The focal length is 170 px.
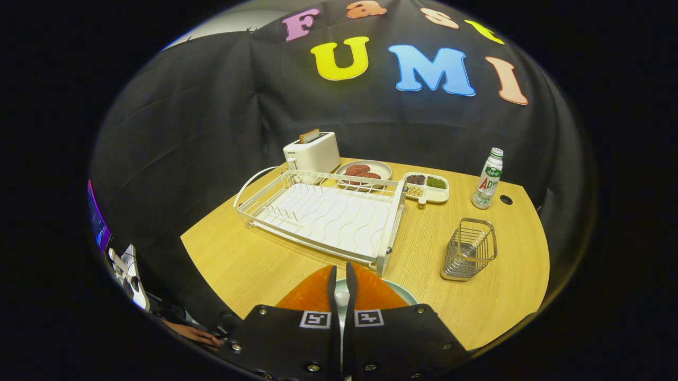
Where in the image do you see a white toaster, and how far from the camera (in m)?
[312,151], 0.560 m

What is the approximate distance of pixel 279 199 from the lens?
551 mm

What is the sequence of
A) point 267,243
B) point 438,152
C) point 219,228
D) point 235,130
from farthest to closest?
1. point 235,130
2. point 438,152
3. point 219,228
4. point 267,243

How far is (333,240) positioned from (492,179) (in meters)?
0.45

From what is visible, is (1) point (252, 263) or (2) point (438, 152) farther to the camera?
(2) point (438, 152)

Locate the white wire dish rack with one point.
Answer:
(323,214)

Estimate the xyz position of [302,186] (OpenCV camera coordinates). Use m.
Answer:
(-0.146, -0.044, 0.594)

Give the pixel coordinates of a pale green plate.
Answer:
(403,294)

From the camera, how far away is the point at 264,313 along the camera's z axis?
61 mm

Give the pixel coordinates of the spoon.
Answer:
(341, 298)

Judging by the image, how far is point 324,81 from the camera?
68.0 cm

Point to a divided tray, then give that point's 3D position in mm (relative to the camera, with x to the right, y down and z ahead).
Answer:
[427,186], at (267, -40, 516)

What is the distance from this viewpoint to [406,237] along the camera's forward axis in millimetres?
363

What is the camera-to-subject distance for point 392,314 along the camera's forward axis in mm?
63

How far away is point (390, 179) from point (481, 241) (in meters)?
0.42

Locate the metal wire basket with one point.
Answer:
(469, 248)

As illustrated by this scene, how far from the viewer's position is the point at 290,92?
0.77 metres

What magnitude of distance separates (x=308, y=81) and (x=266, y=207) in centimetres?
76.0

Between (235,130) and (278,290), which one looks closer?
(278,290)

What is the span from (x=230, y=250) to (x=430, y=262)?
1.594 ft

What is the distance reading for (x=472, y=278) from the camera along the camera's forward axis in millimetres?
231

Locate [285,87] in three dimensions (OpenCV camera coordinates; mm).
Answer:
(-335, -718, 749)

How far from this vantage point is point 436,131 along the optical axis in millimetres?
641
